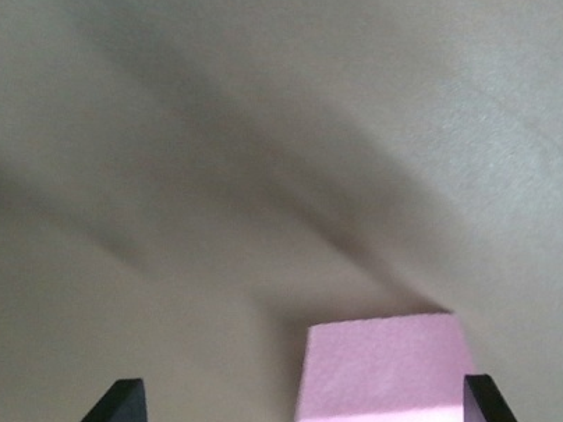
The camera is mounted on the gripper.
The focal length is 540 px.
side offset from the gripper to the pink block at (383, 417) (millimeters): 24 to the right
fingers-to-pink block at (383, 417) vertical offset, tool frame (millimeters): 12 down
